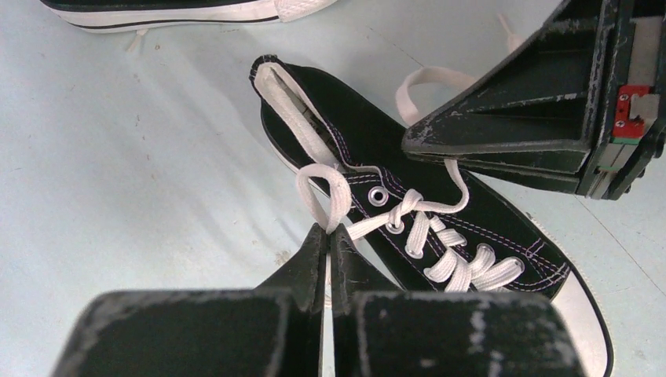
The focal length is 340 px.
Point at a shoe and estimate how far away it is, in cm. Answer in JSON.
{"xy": [96, 23], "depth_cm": 24.6}
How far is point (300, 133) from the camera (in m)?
0.185
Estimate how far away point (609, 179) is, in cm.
13.9
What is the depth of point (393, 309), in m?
0.033
